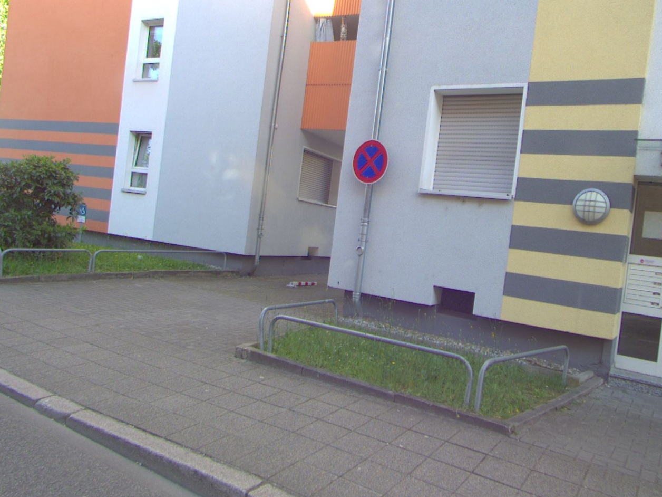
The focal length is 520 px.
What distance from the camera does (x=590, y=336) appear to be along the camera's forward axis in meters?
5.58

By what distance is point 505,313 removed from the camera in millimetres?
6137

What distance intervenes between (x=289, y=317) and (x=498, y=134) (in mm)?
3885

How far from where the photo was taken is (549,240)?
586 centimetres

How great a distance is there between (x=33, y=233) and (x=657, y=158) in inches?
382

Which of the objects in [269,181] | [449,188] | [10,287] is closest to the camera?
[449,188]

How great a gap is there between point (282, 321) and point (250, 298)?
78.0 inches

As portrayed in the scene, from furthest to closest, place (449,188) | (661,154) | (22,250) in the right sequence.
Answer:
1. (22,250)
2. (449,188)
3. (661,154)

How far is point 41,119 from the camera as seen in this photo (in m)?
15.8

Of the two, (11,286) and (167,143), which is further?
(167,143)

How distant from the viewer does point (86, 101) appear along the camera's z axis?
14.9 meters

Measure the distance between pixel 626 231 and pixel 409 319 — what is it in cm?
291

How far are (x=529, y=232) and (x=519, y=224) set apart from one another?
15cm

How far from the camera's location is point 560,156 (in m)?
5.84

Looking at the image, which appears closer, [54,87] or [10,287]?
[10,287]

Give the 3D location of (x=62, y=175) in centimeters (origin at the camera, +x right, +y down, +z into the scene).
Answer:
(-475, -125, 968)

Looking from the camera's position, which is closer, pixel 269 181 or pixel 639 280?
pixel 639 280

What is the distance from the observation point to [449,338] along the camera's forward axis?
6699 mm

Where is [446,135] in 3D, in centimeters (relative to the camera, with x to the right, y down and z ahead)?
(158, -148, 699)

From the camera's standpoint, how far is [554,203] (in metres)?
5.83

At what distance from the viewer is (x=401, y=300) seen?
692 cm

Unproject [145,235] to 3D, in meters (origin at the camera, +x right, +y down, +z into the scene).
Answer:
(-4.68, -0.33, 13.66)

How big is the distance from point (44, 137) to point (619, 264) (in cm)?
1567
